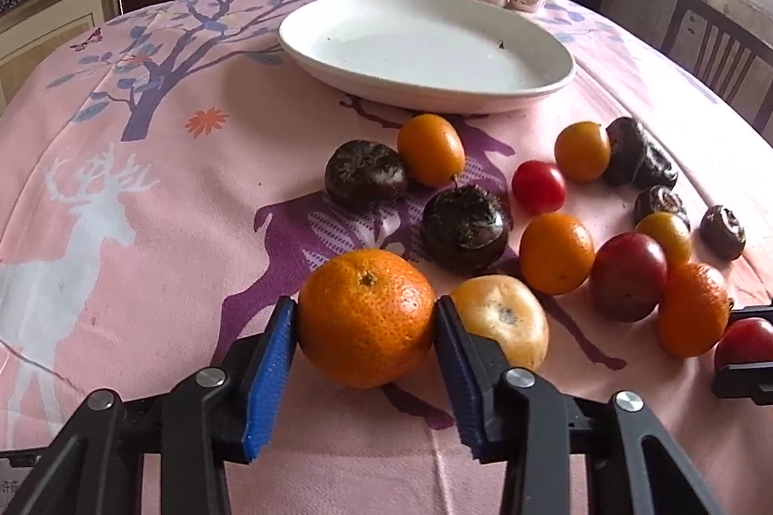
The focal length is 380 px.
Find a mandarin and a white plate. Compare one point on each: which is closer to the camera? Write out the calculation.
Mandarin: at (366, 318), depth ~ 10.6 cm
White plate: at (424, 52), depth ~ 31.7 cm
Depths: 10.6 < 31.7
Closer to the camera: mandarin
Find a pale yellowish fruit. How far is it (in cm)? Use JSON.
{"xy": [503, 320], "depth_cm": 12.0}
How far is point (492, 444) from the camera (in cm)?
6.2
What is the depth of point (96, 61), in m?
0.359
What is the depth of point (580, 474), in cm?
9.9
